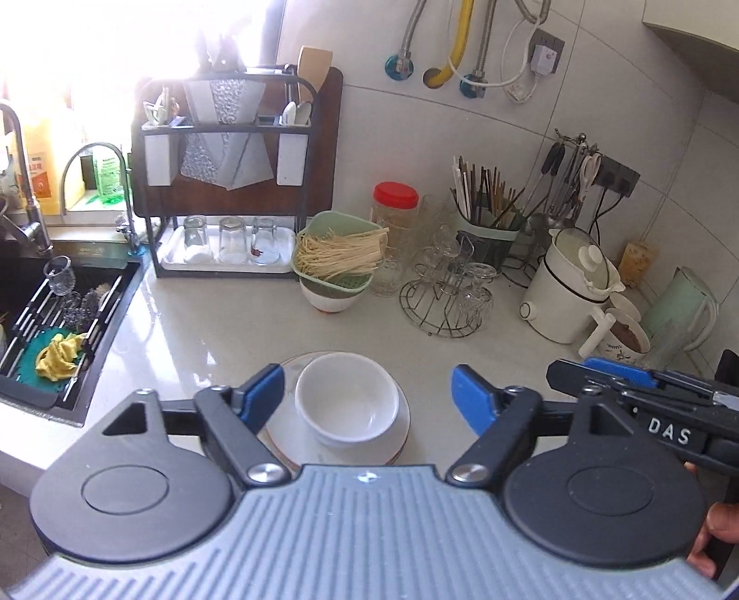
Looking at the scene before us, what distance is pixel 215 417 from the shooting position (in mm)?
77

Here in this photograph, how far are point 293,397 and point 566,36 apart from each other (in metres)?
0.905

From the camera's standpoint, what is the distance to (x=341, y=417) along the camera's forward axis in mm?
429

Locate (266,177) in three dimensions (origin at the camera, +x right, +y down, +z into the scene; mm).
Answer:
(-174, -190, 545)

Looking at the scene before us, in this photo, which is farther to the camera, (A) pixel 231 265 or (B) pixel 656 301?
(B) pixel 656 301

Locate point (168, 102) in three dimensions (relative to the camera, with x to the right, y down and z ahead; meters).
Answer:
(-0.315, -0.293, 0.415)

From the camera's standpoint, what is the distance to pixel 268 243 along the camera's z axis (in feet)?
2.211

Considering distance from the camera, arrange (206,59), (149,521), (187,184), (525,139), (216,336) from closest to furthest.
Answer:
(149,521) → (206,59) → (216,336) → (187,184) → (525,139)

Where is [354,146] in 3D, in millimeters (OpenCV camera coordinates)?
(-31, -292, 665)

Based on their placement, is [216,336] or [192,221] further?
[192,221]

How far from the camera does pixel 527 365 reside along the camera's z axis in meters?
0.600

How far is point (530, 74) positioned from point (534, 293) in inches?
19.20

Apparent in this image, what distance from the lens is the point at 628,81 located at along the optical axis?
23.06 inches

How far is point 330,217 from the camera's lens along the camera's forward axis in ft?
1.947

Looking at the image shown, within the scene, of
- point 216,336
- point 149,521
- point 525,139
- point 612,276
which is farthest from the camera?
point 525,139

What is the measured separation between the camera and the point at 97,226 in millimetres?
663

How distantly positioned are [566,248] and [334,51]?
60.1cm

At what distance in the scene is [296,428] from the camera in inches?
16.59

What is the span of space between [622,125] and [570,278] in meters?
0.534

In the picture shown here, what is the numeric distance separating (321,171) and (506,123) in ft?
1.401

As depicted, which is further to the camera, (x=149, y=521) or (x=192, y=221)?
(x=192, y=221)

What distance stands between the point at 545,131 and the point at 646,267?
0.692 meters

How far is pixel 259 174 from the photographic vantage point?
0.538 meters
